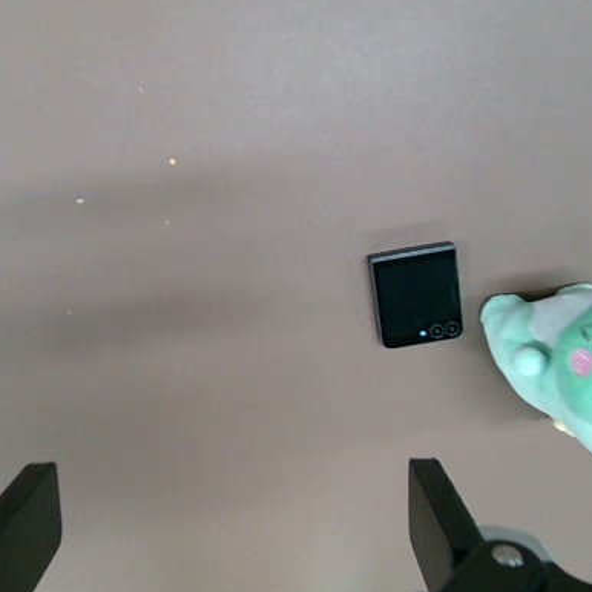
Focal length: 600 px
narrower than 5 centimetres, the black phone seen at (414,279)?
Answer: No.
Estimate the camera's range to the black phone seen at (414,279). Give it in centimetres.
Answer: 49.4
